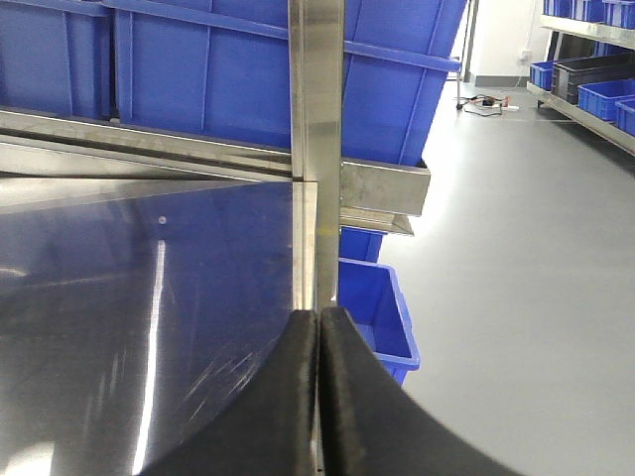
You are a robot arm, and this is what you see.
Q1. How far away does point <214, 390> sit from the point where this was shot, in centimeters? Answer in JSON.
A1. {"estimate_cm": 30.4}

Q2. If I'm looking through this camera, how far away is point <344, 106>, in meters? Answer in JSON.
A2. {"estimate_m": 0.706}

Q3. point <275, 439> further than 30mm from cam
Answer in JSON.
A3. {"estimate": true}

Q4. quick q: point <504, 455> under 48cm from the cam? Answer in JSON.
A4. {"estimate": false}

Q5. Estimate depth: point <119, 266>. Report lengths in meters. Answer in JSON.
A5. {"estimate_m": 0.440}

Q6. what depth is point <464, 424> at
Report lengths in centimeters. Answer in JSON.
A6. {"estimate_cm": 125.5}

